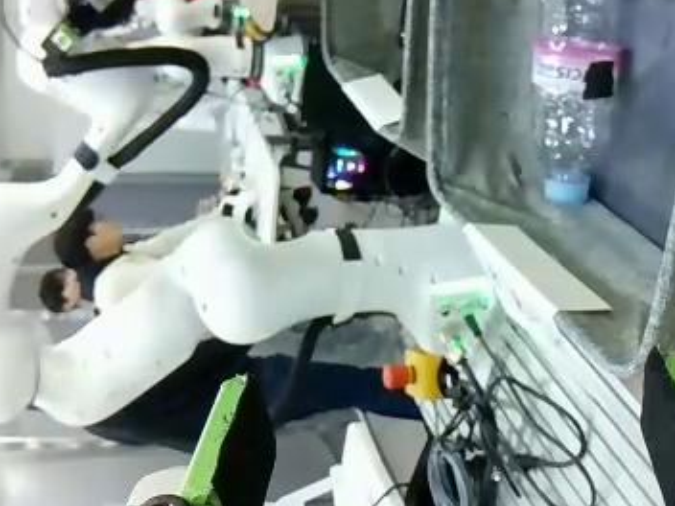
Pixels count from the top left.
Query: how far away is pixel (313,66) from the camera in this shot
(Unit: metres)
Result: 1.82 metres.
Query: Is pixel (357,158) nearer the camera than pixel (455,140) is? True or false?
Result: False.
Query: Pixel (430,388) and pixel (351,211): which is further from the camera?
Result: Pixel (351,211).
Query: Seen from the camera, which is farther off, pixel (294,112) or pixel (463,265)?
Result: Pixel (294,112).
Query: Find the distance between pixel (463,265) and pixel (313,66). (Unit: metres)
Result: 1.07 metres.
